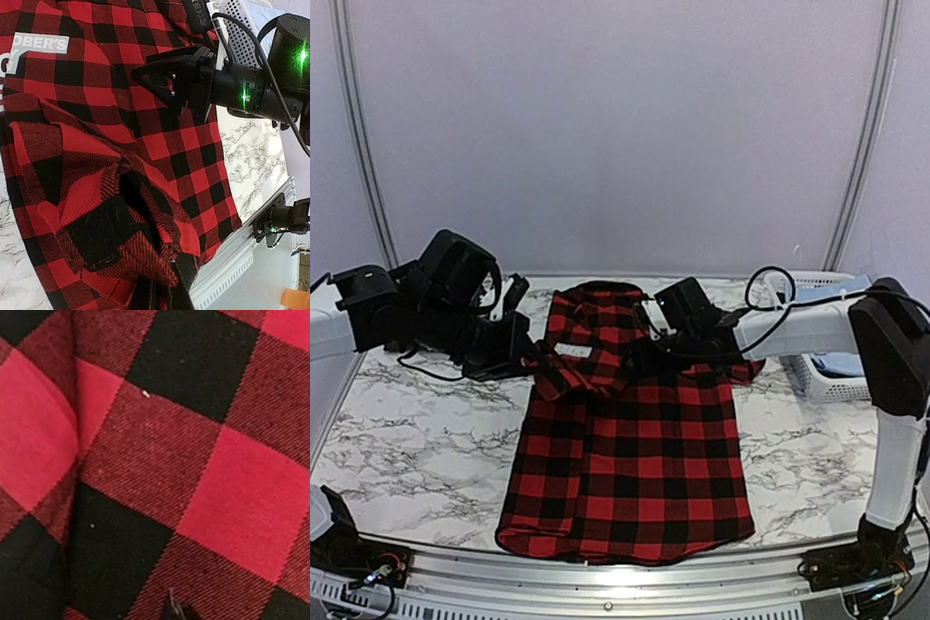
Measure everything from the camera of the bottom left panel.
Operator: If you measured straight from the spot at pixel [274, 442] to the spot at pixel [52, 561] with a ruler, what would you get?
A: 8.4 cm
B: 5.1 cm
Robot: A
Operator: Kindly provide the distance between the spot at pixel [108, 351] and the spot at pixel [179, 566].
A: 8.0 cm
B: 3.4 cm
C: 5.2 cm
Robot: A
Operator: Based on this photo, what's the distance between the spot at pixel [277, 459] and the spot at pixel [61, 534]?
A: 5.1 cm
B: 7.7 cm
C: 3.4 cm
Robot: B
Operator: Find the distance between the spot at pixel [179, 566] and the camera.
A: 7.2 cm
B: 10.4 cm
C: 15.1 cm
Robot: C
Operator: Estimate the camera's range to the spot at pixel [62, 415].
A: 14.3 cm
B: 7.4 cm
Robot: A
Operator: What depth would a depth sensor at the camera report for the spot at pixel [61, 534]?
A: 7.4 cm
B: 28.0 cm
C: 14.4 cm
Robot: C
